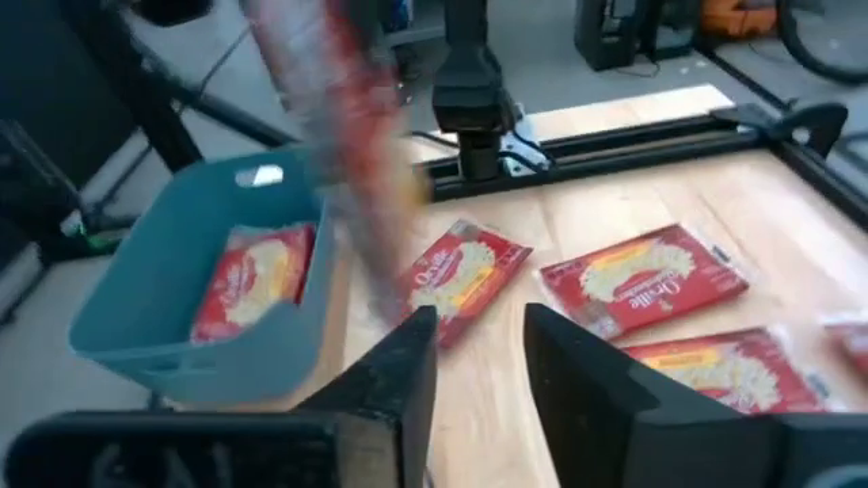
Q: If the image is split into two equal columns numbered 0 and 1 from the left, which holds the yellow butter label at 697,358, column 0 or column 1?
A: column 1
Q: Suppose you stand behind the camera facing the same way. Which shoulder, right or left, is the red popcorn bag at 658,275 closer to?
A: right
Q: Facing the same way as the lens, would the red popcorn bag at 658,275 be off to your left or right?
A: right
